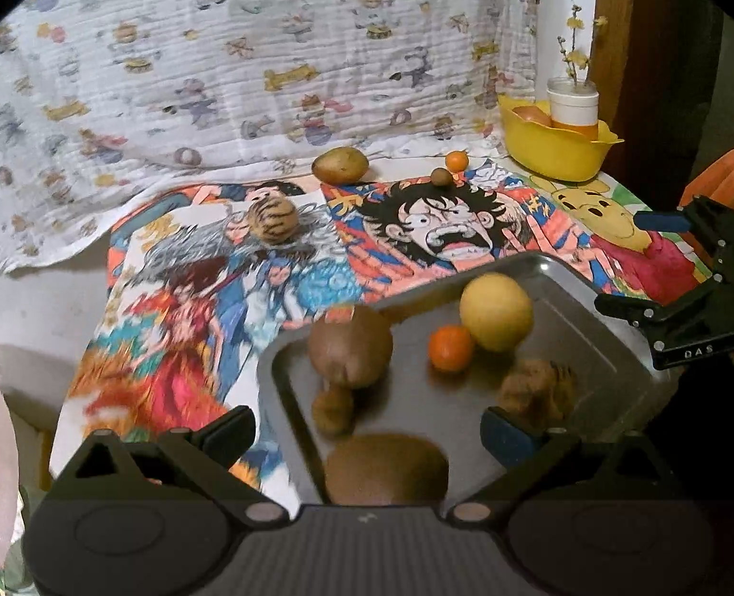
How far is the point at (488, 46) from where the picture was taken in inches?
17.5 inches
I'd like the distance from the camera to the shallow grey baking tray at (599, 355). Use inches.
9.9 inches
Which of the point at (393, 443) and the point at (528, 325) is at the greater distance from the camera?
The point at (528, 325)
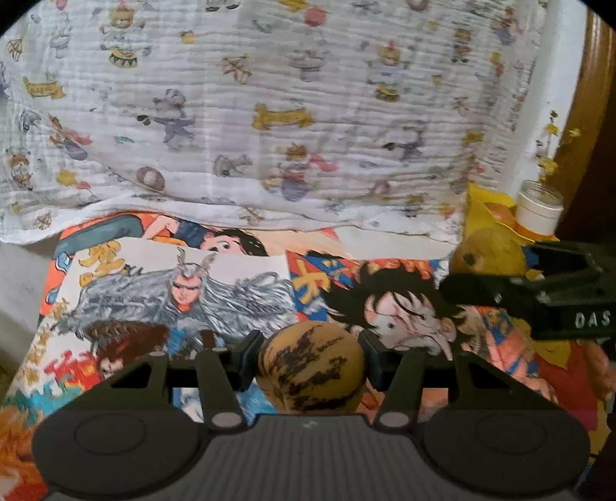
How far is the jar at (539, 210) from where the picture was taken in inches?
12.9 inches
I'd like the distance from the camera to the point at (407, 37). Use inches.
10.1 inches
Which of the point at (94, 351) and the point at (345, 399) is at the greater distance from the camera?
The point at (94, 351)
